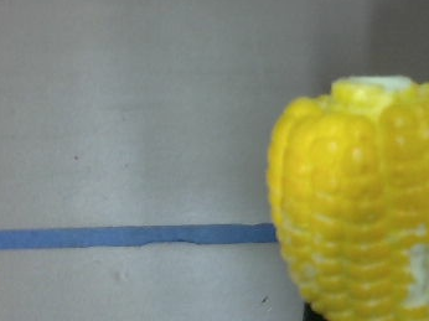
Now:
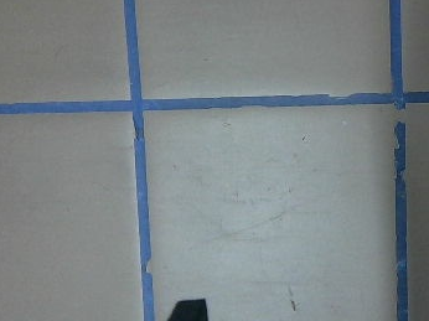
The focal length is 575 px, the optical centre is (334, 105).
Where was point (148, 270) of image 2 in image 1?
out of view
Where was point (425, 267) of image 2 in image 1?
out of view
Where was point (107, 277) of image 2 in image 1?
out of view
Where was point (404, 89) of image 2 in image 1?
out of view
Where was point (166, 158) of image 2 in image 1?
out of view
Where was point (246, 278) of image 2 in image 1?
out of view
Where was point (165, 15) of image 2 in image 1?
out of view
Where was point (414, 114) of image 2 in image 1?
out of view
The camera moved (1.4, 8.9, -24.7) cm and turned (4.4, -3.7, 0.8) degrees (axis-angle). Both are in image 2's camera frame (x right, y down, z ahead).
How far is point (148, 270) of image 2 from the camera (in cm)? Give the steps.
Same point in image 1: out of view, so can't triangulate
Depth by eye ~ 54.8 cm
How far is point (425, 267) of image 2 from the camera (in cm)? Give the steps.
Same point in image 1: out of view, so can't triangulate
Depth by eye ~ 54.0 cm
